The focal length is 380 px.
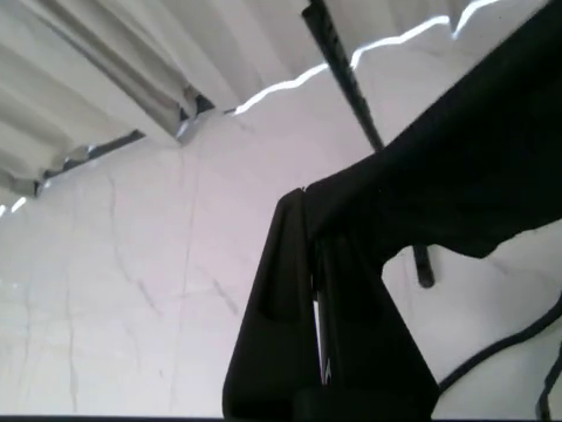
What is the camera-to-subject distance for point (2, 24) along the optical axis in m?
1.233

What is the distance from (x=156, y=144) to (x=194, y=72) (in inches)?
18.87

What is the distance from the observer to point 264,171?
1460mm

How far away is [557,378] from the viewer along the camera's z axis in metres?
0.633

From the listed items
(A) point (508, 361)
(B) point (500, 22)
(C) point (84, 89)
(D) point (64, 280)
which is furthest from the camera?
(D) point (64, 280)

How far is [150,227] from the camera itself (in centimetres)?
162.4

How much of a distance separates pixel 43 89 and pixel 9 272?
1.031 m

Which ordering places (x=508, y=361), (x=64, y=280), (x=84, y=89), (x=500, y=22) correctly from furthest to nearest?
(x=64, y=280) → (x=84, y=89) → (x=500, y=22) → (x=508, y=361)

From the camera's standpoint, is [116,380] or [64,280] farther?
[64,280]

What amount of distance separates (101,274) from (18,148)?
2.794 feet

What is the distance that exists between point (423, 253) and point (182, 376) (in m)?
0.861

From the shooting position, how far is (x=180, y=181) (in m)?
1.654

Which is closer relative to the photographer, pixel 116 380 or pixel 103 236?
pixel 116 380

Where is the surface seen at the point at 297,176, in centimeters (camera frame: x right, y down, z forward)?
(6.3, -12.2, 137.6)

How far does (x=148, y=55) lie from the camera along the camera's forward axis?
1.459 metres

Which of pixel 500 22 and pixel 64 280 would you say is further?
pixel 64 280

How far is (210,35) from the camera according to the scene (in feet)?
4.578

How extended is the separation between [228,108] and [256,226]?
0.610 metres

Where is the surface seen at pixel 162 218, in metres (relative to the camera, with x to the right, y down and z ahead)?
(-0.508, 0.036, 1.613)

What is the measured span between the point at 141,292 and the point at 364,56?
1.274m

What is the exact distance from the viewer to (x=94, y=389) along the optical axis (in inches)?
54.33

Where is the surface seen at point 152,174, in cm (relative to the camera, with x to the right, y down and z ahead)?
(-59.7, -16.9, 175.7)

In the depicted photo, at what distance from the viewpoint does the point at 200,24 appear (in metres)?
1.351
